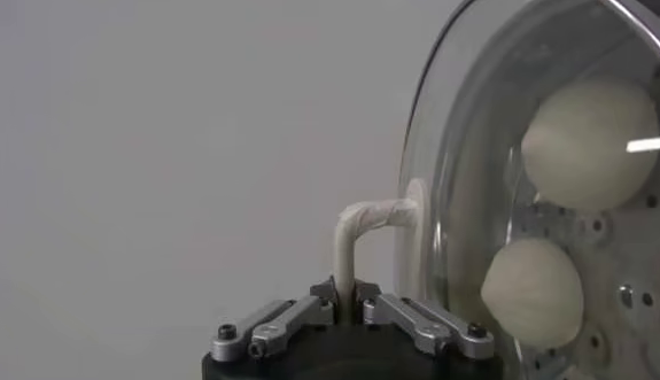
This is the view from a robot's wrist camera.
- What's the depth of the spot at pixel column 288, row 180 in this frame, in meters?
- Around 0.534 m.
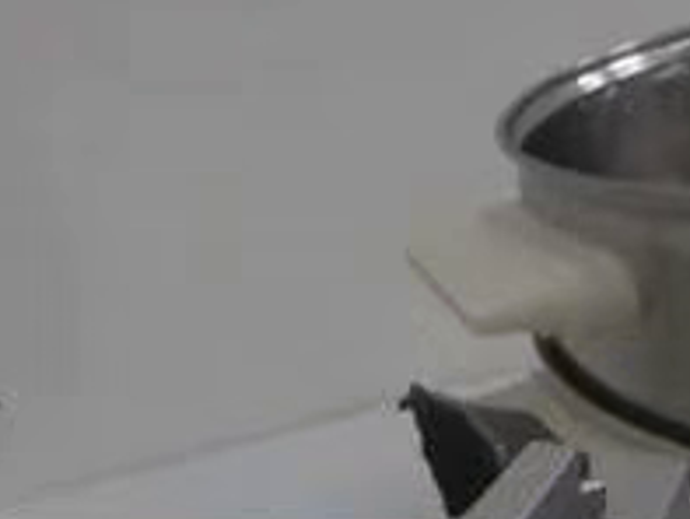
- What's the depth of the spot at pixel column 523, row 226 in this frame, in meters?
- Around 0.383 m.
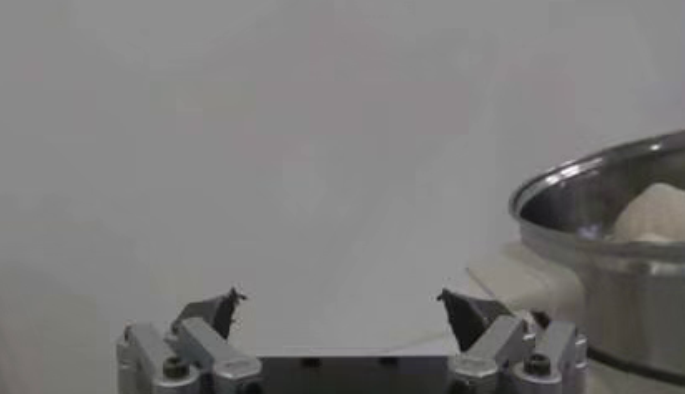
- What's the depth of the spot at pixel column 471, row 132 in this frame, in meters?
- Around 0.672 m.
